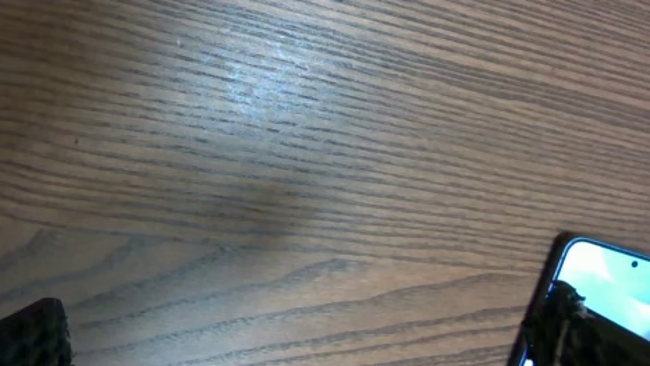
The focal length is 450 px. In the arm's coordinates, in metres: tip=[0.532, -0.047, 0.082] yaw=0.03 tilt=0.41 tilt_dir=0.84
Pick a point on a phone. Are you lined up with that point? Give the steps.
Phone: pixel (636, 288)
Spot straight below the gripper: (224, 215)
Offset right in the picture: about 0.215 m
Offset up in the picture: about -0.053 m
Picture right, in the arm's axes = (cos(yaw), sin(yaw)) = (cos(0.03), sin(0.03)) = (1.000, 0.030)
Picture up, in the arm's axes = (-sin(yaw), cos(yaw)) = (-0.030, 1.000)
Move = offset right * picture right + offset up * picture up = 0.215 * (1.000, 0.030) + (-0.053) * (-0.030, 1.000) = (0.217, -0.047) m
Goal = tip + move = (0.532, -0.047) + (0.217, -0.047) = (0.749, -0.094) m
Distance to move = sqrt(0.217^2 + (-0.047)^2) = 0.222 m
Lined up (within 0.02 m)? 0.222 >= 0.02, so no
